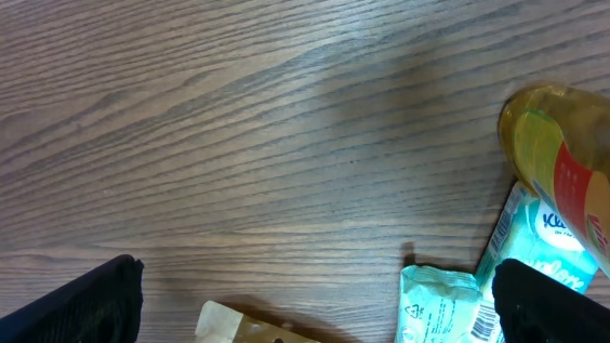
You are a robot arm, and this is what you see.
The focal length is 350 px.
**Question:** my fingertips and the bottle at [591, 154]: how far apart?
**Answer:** 95 millimeters

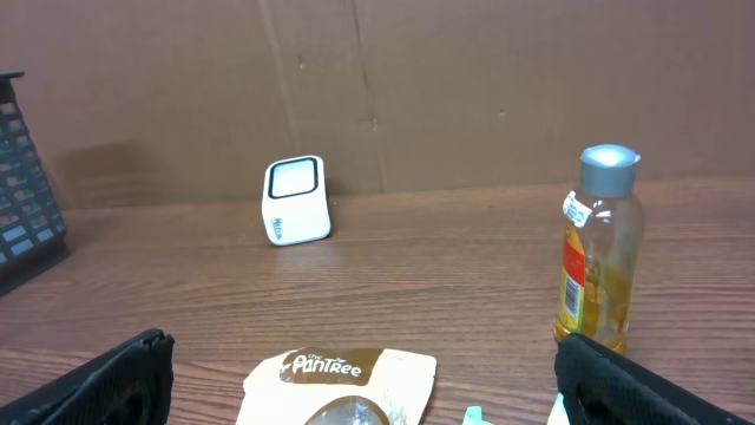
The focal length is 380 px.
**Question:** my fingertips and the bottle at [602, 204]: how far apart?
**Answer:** 209 millimeters

